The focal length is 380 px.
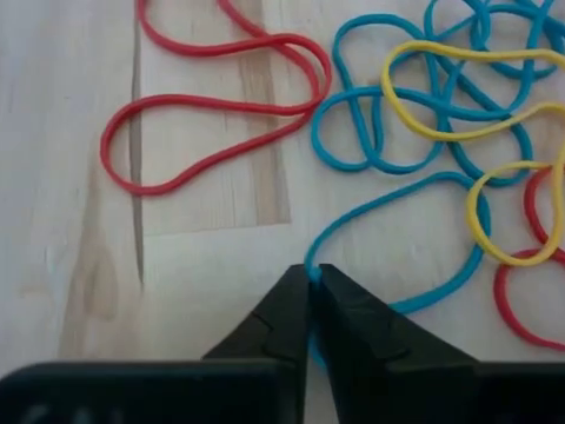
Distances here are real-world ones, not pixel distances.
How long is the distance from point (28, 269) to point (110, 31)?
0.09 metres

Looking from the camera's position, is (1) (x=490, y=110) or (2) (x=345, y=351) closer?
(2) (x=345, y=351)

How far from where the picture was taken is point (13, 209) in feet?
0.38

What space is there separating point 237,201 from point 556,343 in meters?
0.11

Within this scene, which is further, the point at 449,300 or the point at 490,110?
the point at 490,110

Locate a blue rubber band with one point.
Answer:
[405,252]

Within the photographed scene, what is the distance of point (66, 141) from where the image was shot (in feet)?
0.41

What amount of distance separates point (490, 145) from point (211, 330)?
113 mm

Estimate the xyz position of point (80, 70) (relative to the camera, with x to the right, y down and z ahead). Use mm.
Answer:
(-70, -49, 132)

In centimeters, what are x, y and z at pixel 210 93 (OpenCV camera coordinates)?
(-2.5, -4.1, 13.4)

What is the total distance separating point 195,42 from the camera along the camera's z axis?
138 mm

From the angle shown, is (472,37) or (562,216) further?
(472,37)

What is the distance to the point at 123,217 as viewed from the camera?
0.389 ft

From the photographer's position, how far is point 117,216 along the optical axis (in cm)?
11.9

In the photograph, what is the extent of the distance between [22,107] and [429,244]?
14.1 cm

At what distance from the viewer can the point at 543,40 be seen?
147 mm

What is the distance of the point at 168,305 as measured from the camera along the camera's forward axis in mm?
111

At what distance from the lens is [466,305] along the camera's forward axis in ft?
0.38
